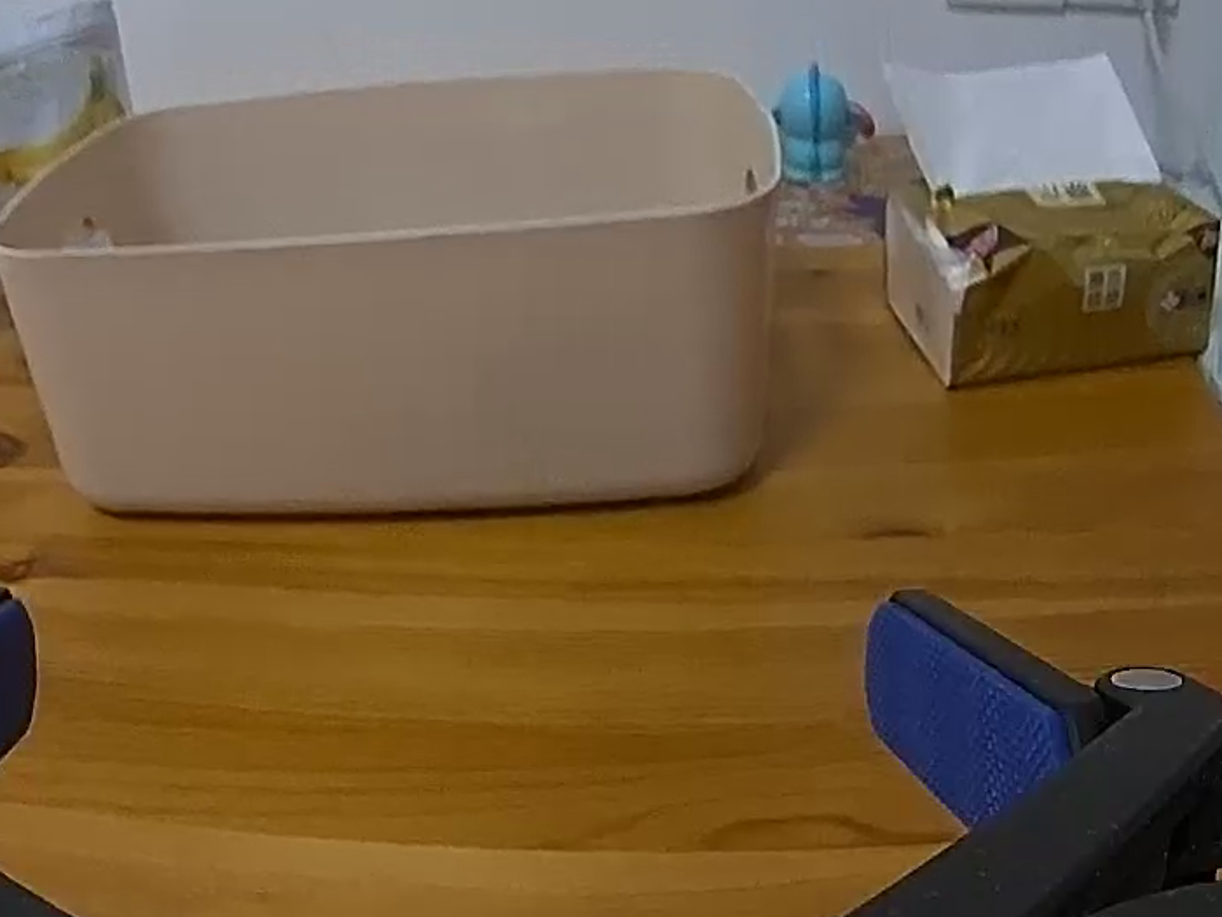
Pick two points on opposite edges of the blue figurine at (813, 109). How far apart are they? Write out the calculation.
Actual span ~ 6.8 cm
Edges: (806, 70), (828, 182)
Span in the image = sqrt((828 - 806)**2 + (182 - 70)**2) = 114 px
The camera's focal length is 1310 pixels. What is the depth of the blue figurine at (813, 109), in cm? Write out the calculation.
Distance = focal length * actual span / span in the image = 1310 * 6.8 / 114 = 78.1 cm
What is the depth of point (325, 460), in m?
0.454
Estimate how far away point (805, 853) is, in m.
0.306
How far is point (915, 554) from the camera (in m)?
0.416
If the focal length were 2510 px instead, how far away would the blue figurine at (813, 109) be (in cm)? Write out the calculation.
Distance = focal length * actual span / span in the image = 2510 * 6.8 / 114 = 149.7 cm
